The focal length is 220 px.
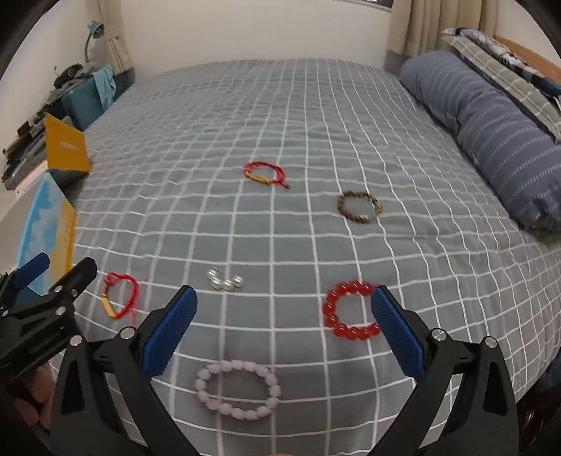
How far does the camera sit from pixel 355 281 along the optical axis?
22.7 cm

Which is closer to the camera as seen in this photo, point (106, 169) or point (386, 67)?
point (106, 169)

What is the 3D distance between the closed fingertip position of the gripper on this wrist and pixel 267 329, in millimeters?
94

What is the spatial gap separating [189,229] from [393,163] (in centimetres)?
38.4

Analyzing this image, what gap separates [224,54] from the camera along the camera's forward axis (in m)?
0.826

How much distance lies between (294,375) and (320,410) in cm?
4.4

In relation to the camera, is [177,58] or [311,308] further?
[177,58]

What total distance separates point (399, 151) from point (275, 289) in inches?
16.24

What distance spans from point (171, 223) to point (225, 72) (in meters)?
0.875

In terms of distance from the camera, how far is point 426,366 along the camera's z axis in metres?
0.051

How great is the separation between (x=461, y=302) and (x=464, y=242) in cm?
10.2

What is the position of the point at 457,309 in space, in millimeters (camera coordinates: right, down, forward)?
(218, 103, 197)

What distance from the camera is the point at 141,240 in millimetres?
255

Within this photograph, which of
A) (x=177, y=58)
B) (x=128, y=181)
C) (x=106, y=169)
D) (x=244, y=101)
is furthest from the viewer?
(x=177, y=58)

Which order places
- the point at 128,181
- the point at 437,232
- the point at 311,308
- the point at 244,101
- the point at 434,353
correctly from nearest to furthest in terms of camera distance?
1. the point at 434,353
2. the point at 311,308
3. the point at 437,232
4. the point at 128,181
5. the point at 244,101

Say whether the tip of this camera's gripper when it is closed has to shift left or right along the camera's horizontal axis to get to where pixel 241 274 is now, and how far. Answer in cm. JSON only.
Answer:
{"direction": "left", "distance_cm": 5.1}

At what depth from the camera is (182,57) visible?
805 millimetres

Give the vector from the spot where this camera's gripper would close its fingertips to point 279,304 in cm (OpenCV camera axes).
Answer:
(-0.8, 4.1, 8.4)

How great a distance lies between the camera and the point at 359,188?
1.058 feet

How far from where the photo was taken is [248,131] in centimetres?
45.6

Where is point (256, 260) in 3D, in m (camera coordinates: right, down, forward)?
(-0.034, 0.037, 0.242)

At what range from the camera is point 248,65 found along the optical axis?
80.7cm

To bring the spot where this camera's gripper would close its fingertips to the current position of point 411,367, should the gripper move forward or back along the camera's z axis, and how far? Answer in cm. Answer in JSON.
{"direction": "back", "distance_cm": 7.1}

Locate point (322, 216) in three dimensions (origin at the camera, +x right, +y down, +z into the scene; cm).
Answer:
(4.7, -1.6, 28.4)

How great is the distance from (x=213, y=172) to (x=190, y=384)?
0.315 m

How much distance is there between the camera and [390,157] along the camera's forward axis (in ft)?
1.301

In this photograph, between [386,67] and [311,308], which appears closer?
[311,308]
